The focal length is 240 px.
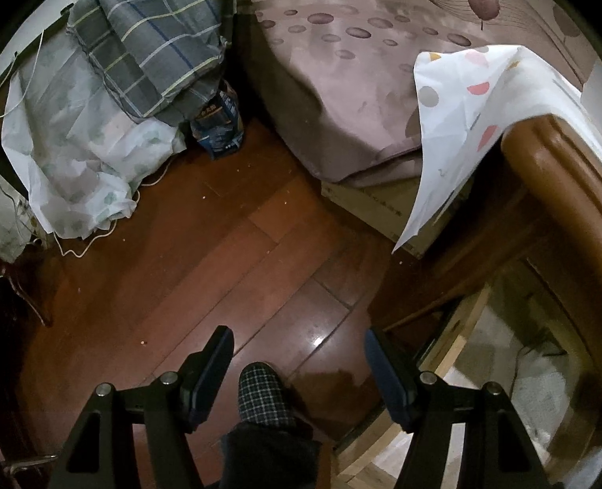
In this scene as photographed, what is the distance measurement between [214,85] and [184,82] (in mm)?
92

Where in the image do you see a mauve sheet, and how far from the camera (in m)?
[341,89], 0.382 m

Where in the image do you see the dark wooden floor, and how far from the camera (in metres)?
(183, 267), 0.589 metres

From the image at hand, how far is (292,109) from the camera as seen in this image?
51.9 centimetres

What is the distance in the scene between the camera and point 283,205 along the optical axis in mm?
640

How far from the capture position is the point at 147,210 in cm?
69.6

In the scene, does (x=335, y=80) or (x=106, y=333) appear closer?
(x=335, y=80)

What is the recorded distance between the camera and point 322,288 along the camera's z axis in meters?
0.53

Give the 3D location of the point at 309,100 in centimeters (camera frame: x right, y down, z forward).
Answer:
(1.7, -29.5, 43.1)

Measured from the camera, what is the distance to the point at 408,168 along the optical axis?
1.168 ft

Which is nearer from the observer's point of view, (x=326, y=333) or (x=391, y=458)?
(x=391, y=458)

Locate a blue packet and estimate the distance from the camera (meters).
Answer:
(219,121), 0.632 meters

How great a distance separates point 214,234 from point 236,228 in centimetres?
6.4

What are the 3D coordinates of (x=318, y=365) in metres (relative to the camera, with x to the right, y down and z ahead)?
(0.038, 0.251, 0.460)

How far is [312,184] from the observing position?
2.171 feet

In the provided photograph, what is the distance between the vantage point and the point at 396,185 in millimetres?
410

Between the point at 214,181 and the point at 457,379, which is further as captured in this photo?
the point at 214,181

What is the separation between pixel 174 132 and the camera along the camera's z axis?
65.1 cm

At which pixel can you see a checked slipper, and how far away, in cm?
[260, 397], 37.3 cm

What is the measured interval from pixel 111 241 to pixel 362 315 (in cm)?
83.1

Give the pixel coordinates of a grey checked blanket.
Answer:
[156, 50]

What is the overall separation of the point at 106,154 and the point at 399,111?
810mm
